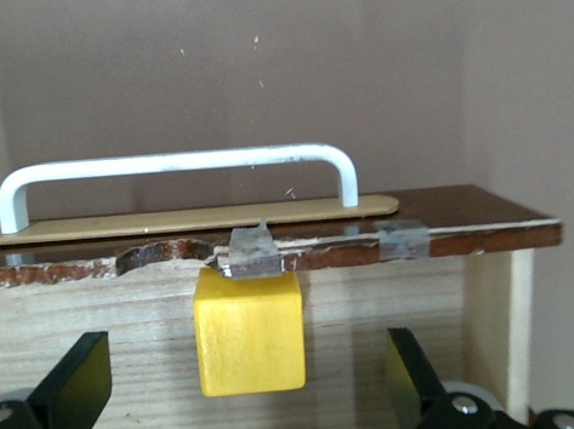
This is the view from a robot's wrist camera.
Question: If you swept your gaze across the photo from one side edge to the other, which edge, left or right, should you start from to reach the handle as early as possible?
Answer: Left.

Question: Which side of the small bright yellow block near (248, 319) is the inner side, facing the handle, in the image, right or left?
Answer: Left.

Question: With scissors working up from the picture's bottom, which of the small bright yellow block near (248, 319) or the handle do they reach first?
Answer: The small bright yellow block.

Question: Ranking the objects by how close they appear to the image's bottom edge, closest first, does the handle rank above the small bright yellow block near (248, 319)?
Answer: No.

